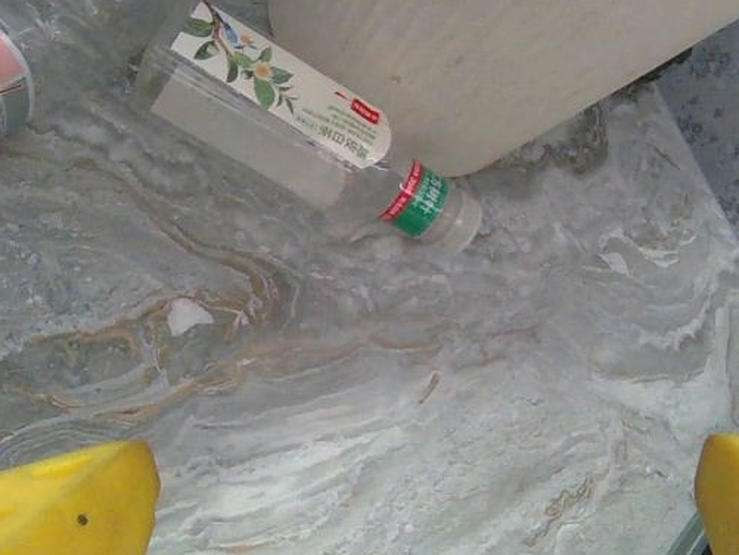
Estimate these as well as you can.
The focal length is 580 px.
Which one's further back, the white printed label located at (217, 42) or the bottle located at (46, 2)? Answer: The white printed label
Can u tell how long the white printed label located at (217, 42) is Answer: 116 mm
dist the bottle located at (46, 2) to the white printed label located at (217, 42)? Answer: 71 mm
